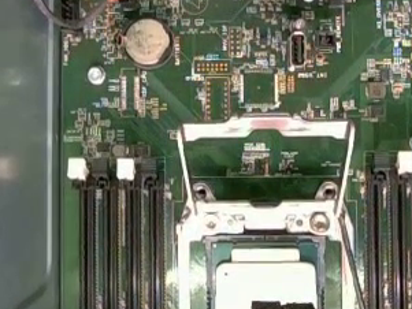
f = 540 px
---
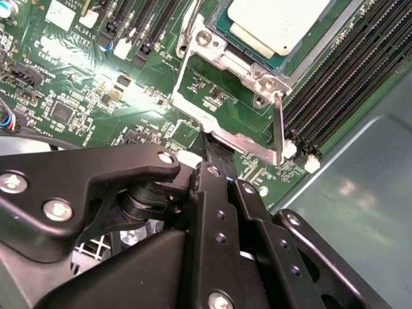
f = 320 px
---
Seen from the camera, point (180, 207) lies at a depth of 11.7 cm.
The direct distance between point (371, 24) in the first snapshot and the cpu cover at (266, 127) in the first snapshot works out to 6.5 cm.
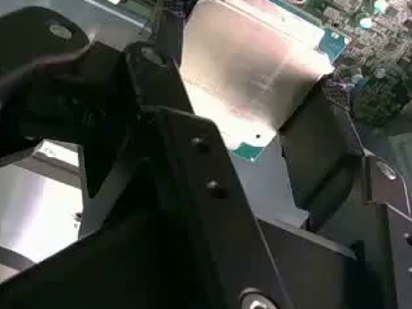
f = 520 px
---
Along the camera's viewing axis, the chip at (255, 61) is 14.7 cm out.
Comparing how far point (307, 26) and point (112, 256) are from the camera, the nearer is point (112, 256).
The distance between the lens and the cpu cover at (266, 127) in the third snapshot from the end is 23.2 cm.
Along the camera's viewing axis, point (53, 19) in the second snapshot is 17.3 cm out.
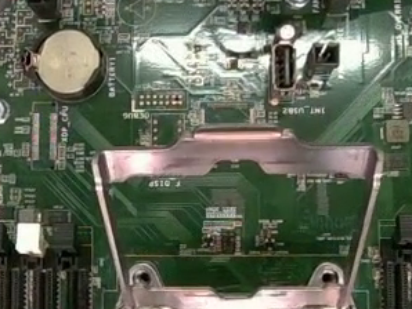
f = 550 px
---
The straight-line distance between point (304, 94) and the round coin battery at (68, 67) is 7.3 cm.
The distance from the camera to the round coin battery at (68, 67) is 16.9 cm.
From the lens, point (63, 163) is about 17.1 cm away.
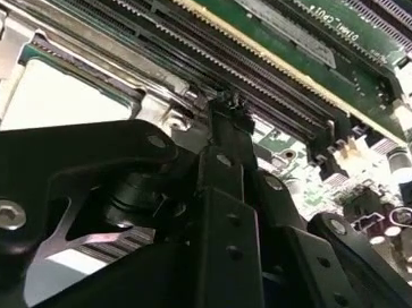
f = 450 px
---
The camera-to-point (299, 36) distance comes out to 11.8 cm.
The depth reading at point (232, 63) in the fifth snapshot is 14.2 cm.
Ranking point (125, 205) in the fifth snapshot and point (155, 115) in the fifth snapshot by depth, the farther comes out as point (155, 115) in the fifth snapshot.
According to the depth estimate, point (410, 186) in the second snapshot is 16.2 cm from the camera.
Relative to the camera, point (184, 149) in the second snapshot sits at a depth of 21.7 cm.
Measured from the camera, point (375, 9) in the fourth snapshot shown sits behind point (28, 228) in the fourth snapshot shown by 2.4 cm.
